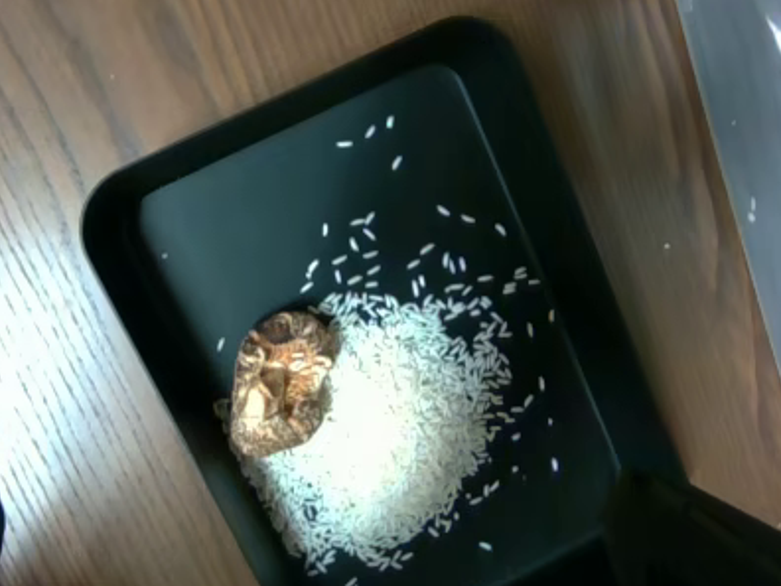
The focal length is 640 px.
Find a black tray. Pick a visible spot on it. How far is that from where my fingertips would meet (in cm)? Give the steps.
Where the fingertips would meet: pixel (297, 500), depth ~ 9.5 cm
Black tray: pixel (206, 216), depth ~ 28.4 cm
Ahead = object depth - fingertip depth = 28.4 - 9.5 = 18.9 cm
Right of the fingertips ~ -4.2 cm
Down from the fingertips ~ -5.9 cm
Straight-line distance = sqrt(ahead**2 + right**2 + down**2) = sqrt(18.9**2 + (-4.2)**2 + (-5.9)**2) = 20.2 cm
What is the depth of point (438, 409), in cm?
30.5
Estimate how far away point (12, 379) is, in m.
0.29
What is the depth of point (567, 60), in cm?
29.8
